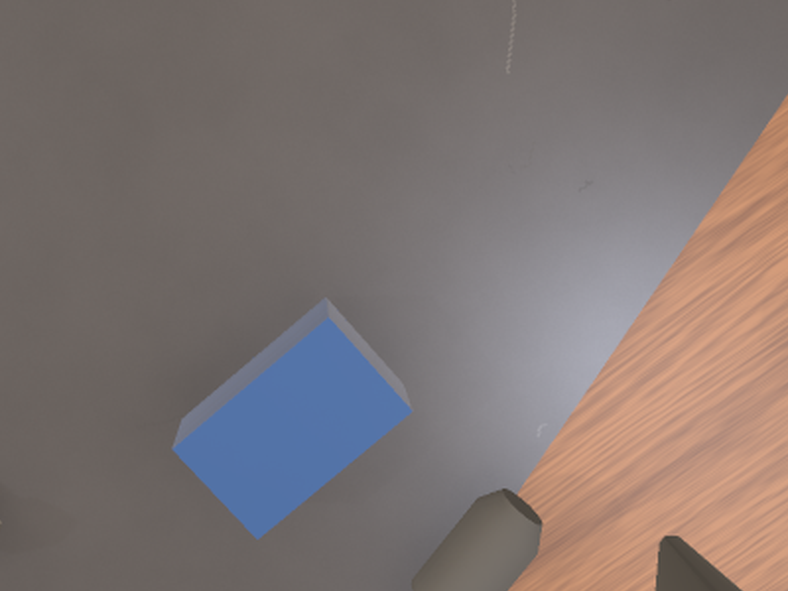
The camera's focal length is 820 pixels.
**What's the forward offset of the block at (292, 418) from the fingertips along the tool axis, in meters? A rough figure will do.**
Approx. 0.10 m.

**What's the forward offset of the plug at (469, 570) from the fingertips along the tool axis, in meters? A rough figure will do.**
Approx. 0.10 m.

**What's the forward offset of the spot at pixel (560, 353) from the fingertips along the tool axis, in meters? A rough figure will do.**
Approx. 0.12 m.

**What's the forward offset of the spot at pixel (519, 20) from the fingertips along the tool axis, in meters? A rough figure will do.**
Approx. 0.12 m.

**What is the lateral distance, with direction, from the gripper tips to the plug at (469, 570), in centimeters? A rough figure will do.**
5 cm right to line up with the plug at (469, 570).

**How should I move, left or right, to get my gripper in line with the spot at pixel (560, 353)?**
The spot at pixel (560, 353)? right.

